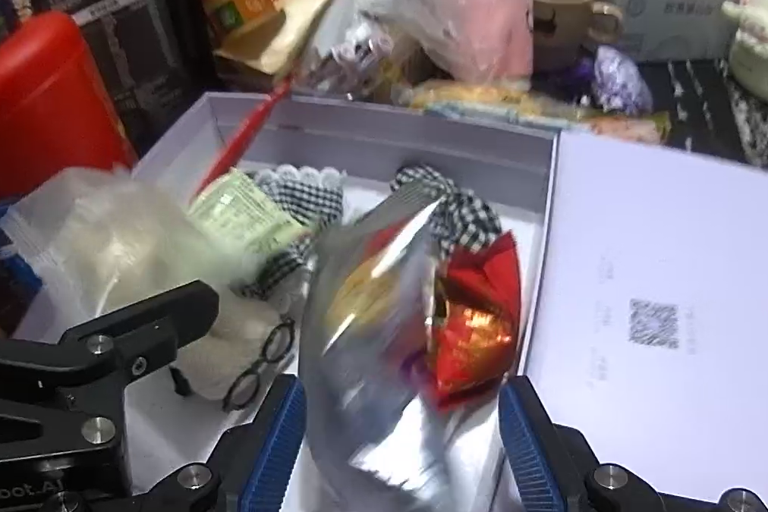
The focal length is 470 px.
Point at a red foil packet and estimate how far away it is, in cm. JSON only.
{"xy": [473, 344], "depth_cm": 16.6}
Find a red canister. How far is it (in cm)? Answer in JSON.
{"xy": [30, 111], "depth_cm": 17.6}
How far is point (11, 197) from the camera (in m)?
0.193
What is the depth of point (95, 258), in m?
0.122
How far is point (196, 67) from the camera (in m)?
0.290
